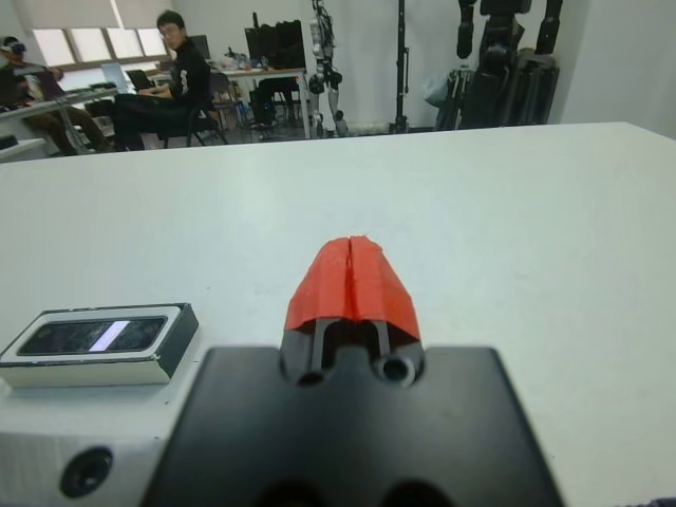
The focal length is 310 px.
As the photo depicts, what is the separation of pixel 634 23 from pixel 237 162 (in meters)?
1.90

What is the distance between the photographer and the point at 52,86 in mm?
1992

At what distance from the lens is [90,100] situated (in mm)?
2187

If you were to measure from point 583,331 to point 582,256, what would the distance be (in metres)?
0.10

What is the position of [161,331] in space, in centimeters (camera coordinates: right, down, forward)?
(-11.3, 3.5, 19.0)

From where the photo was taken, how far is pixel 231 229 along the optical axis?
1.119 feet

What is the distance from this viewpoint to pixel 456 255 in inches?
10.92

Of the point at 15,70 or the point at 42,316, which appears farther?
the point at 15,70

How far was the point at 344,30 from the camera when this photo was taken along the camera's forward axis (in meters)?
2.84

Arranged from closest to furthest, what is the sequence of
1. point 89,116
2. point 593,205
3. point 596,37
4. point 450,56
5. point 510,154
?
point 593,205 < point 510,154 < point 596,37 < point 89,116 < point 450,56

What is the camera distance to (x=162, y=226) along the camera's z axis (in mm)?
354

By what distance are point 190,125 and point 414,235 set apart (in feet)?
8.51

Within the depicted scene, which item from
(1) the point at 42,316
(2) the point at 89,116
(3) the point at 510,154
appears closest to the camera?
(1) the point at 42,316

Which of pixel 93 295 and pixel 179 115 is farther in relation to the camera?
pixel 179 115

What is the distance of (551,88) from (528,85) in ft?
0.45

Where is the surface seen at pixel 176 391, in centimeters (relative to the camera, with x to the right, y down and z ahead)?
(-9.7, 6.7, 17.8)

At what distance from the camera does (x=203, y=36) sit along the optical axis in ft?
10.79

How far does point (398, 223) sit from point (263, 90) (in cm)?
349.2

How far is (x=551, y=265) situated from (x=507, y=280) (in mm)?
47

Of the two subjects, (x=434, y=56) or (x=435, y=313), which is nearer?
(x=435, y=313)

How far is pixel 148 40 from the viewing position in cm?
370.1

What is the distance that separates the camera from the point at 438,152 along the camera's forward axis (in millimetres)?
548

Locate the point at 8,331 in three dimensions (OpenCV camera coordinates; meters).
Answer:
(-0.246, 0.042, 0.221)
